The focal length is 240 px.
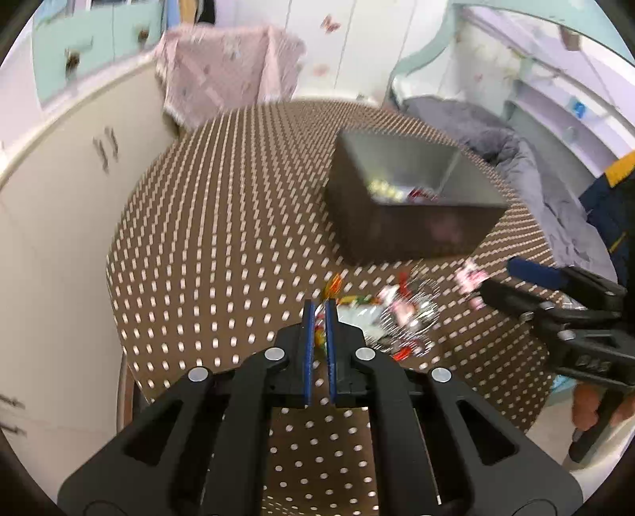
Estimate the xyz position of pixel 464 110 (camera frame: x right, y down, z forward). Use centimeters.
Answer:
(91.4, -84.7, 116.9)

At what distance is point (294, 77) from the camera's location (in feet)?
3.78

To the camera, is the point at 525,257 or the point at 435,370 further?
the point at 525,257

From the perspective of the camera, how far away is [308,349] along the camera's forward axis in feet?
0.27

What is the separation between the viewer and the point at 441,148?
8.37 inches

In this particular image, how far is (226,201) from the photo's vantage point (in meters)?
0.20

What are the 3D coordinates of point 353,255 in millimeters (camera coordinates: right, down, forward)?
(24, 7, 173)

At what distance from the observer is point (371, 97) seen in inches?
56.38

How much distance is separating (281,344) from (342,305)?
79 mm

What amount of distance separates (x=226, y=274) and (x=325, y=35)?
65.19 inches

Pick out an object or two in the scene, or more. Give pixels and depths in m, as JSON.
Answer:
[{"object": "grey tin box", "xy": [397, 234], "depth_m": 0.158}]

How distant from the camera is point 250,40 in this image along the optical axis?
642 mm

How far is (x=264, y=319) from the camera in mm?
148

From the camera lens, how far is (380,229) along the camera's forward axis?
0.491 feet

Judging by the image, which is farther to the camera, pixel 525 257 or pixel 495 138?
pixel 495 138

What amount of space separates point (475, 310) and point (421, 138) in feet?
0.53

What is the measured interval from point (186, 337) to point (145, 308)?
0.04 m

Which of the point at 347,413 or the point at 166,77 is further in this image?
the point at 166,77
